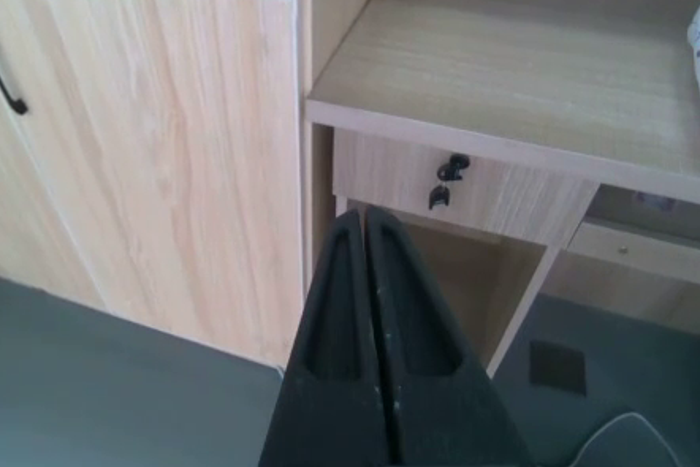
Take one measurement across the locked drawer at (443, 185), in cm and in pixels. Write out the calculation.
Actual size ~ 25.5 cm
Endpoints: (334, 162), (582, 216)
Apparent size = sqrt((582 - 334)**2 + (216 - 162)**2) = 254 px
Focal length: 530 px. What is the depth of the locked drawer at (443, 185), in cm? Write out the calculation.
Distance from the camera = focal length * actual size / apparent size = 530 * 25.5 / 254 = 53.2 cm
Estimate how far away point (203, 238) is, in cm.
72.0
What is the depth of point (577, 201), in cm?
51.5
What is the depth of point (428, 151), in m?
0.522
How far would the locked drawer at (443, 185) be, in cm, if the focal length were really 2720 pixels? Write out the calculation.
Distance from the camera = focal length * actual size / apparent size = 2720 * 25.5 / 254 = 273.1 cm
